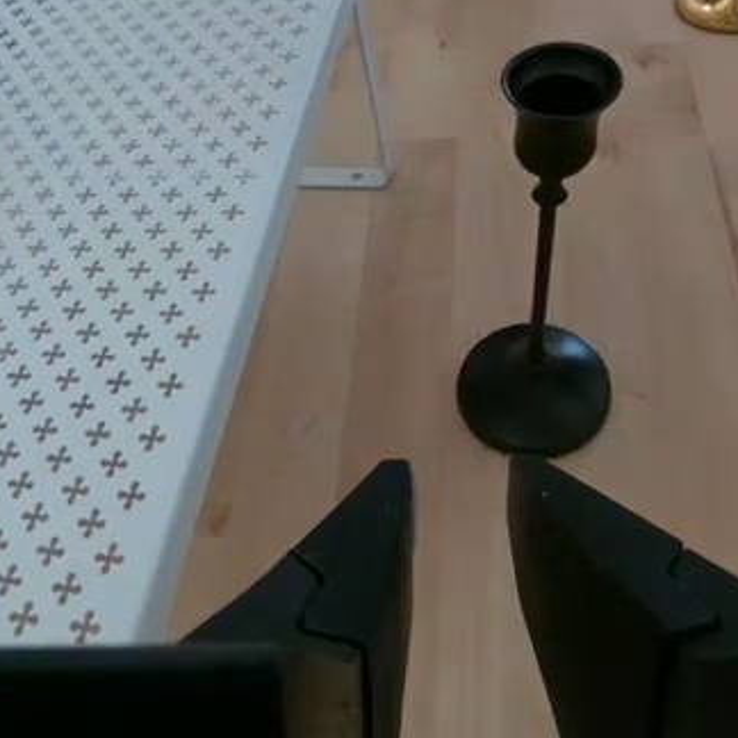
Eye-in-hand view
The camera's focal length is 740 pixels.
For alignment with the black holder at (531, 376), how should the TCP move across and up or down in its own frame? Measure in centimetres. right 5.5 and down 6.7
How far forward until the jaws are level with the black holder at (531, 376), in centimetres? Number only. 21.1
